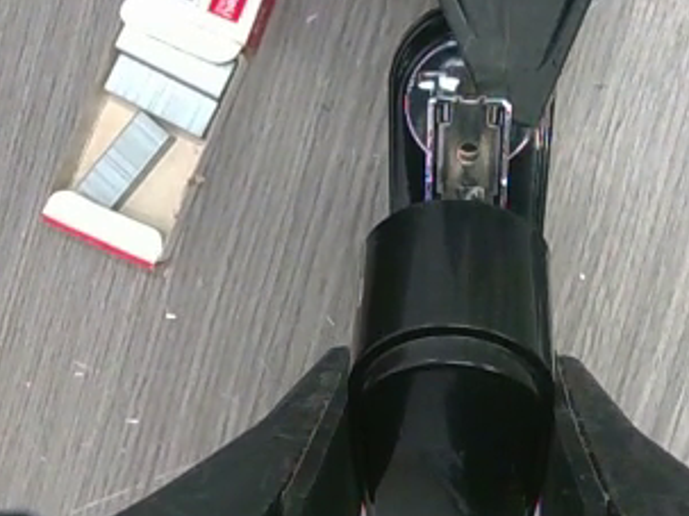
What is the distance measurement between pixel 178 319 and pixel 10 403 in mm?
61

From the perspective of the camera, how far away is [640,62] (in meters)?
0.25

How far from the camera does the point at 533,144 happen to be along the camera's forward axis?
0.17 meters

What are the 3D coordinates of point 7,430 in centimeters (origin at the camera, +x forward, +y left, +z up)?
(29.2, 10.4, -5.4)

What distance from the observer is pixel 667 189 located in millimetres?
248

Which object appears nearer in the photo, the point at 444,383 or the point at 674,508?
the point at 674,508

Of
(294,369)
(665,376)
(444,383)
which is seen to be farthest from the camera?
(294,369)

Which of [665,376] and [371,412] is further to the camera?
[665,376]

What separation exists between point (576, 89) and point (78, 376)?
0.17 metres

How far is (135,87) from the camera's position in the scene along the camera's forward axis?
0.28 metres

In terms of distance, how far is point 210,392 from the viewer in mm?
278

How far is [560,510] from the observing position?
0.263ft

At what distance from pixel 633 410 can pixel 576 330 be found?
0.03 meters

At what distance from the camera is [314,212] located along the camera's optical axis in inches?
10.66

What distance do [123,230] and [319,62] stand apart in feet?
0.25

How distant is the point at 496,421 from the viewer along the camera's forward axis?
112 millimetres

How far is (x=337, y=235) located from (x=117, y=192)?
67mm

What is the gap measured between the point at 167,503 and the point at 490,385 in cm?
4.4

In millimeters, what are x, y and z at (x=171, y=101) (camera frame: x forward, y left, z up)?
(274, 50, 46)

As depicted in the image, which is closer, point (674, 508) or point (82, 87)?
point (674, 508)

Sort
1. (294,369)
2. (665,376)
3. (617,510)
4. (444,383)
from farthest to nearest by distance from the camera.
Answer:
(294,369) > (665,376) > (444,383) > (617,510)

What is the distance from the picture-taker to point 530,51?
0.564 feet

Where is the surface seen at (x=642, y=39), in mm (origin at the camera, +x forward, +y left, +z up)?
(250, -86, 63)
